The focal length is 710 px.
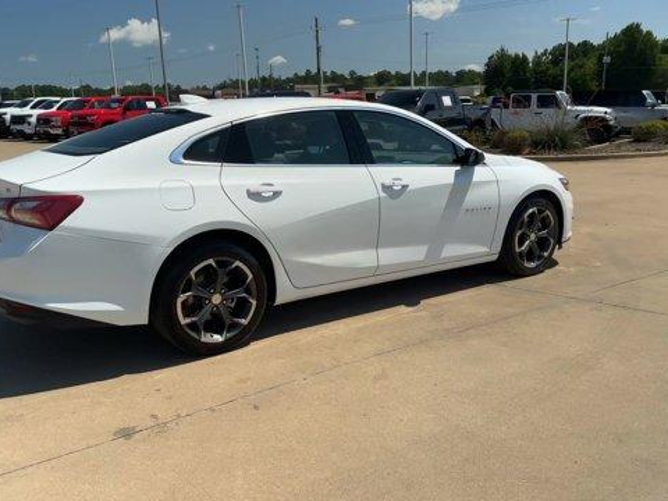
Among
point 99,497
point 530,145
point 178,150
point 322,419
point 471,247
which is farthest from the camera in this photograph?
point 530,145

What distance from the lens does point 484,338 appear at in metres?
4.74

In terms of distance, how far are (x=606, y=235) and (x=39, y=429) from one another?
647cm

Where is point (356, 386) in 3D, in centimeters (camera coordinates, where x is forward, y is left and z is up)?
(402, -13, -77)

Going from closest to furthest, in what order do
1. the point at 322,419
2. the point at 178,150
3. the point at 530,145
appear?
1. the point at 322,419
2. the point at 178,150
3. the point at 530,145

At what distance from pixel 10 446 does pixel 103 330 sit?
1.76 meters

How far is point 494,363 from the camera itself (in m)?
4.32

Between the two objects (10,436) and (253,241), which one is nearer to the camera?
(10,436)

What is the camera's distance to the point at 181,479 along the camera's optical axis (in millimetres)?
3082

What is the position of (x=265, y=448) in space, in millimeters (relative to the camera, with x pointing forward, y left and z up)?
(3349, 327, -941)

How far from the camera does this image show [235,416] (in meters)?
3.66

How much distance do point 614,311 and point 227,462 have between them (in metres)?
3.32

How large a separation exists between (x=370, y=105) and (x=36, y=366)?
9.76 ft

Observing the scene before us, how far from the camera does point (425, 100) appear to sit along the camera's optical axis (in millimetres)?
21381

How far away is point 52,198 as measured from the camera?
3.83 m

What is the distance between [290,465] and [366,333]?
178cm

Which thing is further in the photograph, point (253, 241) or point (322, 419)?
point (253, 241)

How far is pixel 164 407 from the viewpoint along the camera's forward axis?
12.4 ft

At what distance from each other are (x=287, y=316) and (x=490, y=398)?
1.90 meters

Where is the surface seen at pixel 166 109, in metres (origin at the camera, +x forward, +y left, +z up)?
(5.06, 1.21, 1.02)

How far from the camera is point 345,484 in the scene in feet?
10.0

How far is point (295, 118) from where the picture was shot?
485 cm
